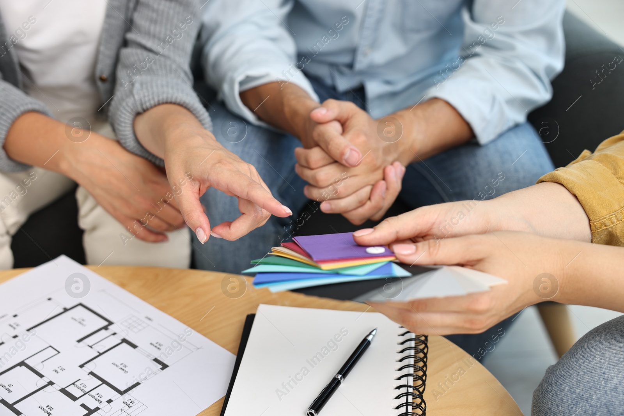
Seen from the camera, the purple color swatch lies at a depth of 57.2 cm.
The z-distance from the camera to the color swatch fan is 52.9 cm.
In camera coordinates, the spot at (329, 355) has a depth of 63.9 cm.
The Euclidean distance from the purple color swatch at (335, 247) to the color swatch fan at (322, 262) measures 4.5 cm.
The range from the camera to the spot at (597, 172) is 65.5 cm.
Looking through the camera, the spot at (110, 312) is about 70.5 cm away.
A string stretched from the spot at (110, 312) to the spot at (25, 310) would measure 9.1 cm.
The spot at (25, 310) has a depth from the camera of 69.9 cm.
